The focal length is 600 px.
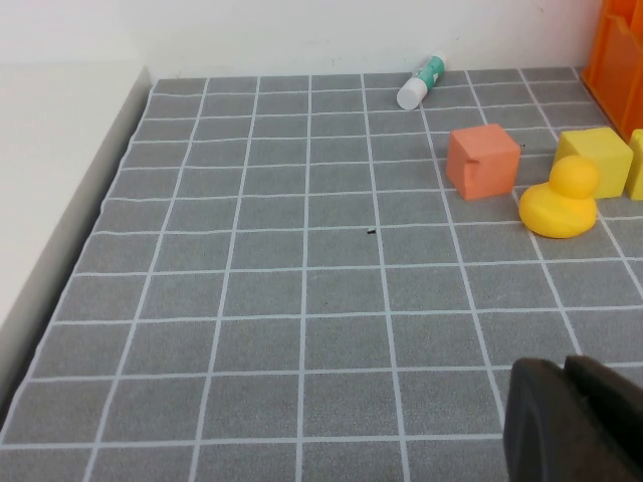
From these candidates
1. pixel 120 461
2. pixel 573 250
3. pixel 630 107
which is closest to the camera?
pixel 120 461

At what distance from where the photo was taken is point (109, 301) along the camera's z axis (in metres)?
0.402

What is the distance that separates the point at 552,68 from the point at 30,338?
1.791 ft

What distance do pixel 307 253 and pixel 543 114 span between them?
28.3 centimetres

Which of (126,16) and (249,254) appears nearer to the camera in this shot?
(249,254)

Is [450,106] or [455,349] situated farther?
[450,106]

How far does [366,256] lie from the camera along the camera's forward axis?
42.3 centimetres

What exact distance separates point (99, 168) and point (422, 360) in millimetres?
327

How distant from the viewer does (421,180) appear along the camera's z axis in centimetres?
49.2

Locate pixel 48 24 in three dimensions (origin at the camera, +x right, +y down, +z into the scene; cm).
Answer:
(-27.0, -22.4, 61.5)

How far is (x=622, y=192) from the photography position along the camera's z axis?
0.461 meters

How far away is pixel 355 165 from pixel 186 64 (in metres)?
0.242

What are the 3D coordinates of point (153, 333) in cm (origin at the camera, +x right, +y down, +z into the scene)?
(-10.2, 5.4, 37.8)

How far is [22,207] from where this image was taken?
0.464 metres

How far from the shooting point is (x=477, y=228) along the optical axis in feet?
1.452

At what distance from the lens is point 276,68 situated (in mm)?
635

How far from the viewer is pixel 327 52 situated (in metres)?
0.622

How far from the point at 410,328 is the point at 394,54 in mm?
352

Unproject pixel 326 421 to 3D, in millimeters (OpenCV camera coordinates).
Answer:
(5, 93, 325)

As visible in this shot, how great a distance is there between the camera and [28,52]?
0.636 metres

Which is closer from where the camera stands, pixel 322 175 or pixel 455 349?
pixel 455 349

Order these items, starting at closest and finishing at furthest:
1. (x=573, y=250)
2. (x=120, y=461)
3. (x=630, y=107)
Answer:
1. (x=120, y=461)
2. (x=573, y=250)
3. (x=630, y=107)

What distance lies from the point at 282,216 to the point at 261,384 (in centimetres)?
15.5
